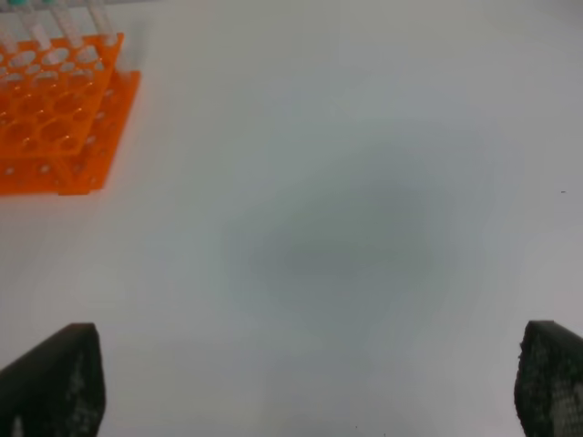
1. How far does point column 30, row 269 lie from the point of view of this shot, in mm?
It's about 466 millimeters away.
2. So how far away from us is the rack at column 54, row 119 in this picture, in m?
I'd estimate 0.493 meters.
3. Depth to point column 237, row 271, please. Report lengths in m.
It's 0.449 meters away.
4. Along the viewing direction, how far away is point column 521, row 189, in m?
Its depth is about 0.476 meters.
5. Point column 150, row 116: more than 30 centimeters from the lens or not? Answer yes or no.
yes
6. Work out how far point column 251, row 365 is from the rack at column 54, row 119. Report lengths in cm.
Around 28.0 centimeters.
